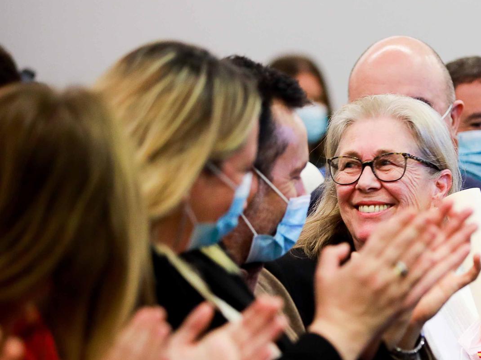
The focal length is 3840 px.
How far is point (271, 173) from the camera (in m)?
4.624
